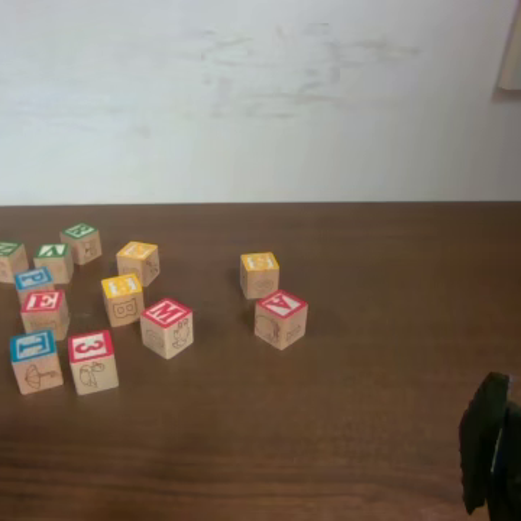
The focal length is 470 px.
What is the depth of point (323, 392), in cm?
32.9
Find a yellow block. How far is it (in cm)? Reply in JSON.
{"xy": [122, 287], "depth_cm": 39.9}
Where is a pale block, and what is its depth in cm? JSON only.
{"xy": [280, 308], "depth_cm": 36.5}
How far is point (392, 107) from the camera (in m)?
0.562
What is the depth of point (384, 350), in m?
0.365
